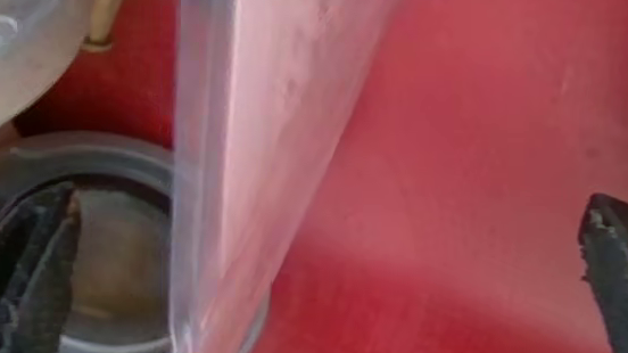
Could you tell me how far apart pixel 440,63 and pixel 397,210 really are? approximately 5.9 cm
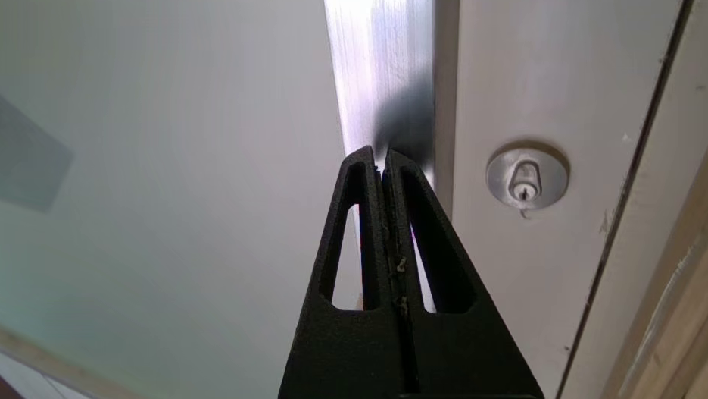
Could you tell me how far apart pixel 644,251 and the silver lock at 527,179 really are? approximately 9.3 cm
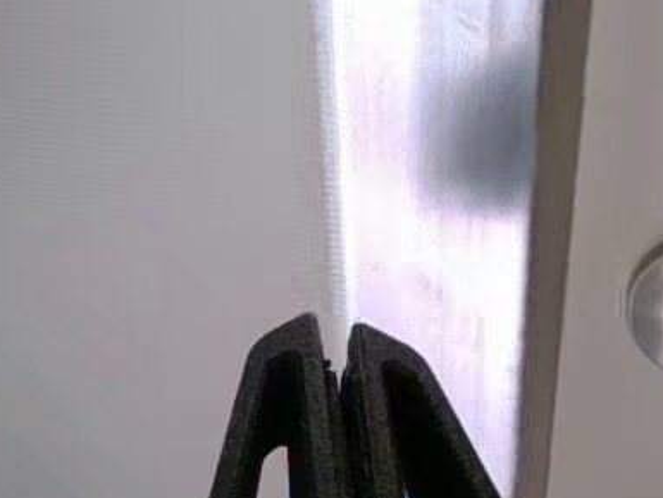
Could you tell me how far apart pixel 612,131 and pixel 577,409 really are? approximately 9.5 cm
